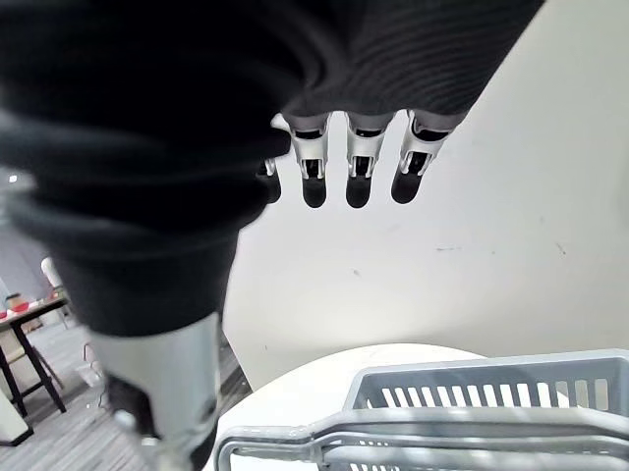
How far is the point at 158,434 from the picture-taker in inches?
2.98

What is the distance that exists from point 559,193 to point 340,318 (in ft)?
1.334

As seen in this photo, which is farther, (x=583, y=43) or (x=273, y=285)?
(x=273, y=285)

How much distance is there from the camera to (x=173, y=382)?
2.76 inches

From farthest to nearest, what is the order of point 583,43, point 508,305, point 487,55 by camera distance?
1. point 508,305
2. point 583,43
3. point 487,55

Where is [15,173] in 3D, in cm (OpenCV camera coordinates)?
(-5.6, -1.4, 5.6)

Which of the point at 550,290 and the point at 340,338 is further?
the point at 340,338

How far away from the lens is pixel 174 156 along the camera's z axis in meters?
0.049

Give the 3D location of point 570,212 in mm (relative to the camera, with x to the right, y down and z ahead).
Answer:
(370, -48, 414)

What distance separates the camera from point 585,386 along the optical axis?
0.919 feet

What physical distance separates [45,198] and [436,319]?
0.578 metres

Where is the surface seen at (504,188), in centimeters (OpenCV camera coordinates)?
(28.4, -8.3, 42.6)

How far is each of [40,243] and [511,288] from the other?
0.559 meters

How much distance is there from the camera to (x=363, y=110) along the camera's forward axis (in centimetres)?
8.3

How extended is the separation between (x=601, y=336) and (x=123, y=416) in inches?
25.09

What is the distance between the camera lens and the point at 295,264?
0.600m

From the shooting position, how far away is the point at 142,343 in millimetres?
64

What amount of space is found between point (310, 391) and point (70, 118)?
55.5 centimetres

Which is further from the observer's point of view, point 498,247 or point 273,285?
point 273,285

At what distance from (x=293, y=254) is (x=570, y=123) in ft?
1.511

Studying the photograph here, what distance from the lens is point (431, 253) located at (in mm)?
496

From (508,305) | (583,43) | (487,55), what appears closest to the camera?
(487,55)

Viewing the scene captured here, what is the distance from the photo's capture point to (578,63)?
14.00 inches
